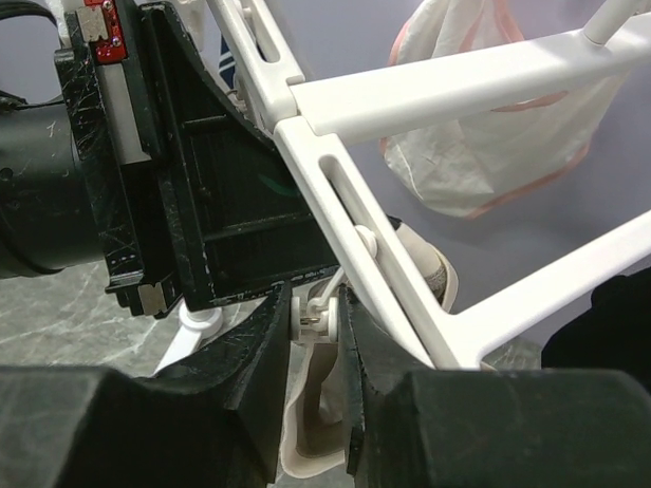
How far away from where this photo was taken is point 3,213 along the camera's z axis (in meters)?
0.127

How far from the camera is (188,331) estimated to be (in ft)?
1.856

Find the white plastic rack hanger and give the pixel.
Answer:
(458, 78)

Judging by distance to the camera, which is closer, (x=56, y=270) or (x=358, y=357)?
(x=358, y=357)

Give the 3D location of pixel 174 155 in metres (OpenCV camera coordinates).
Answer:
(-0.047, -0.028, 0.131)

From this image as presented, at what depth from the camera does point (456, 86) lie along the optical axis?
160 mm

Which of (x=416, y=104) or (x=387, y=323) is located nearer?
(x=387, y=323)

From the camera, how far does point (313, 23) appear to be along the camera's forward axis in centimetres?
46.4

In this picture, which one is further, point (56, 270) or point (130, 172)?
point (56, 270)

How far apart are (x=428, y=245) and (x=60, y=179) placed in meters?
0.133

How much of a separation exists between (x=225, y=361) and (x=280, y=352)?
0.127ft

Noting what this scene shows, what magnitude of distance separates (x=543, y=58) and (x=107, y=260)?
19.3 centimetres

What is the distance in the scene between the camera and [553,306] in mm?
131

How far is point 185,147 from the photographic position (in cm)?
13.4

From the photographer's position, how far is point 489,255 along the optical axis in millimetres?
558

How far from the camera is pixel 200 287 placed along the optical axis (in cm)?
13.7

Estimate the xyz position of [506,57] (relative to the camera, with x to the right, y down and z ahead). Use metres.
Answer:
(0.078, -0.080, 0.177)

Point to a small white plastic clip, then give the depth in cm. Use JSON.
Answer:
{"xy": [315, 321], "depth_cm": 12.7}

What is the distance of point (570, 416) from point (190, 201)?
122 millimetres
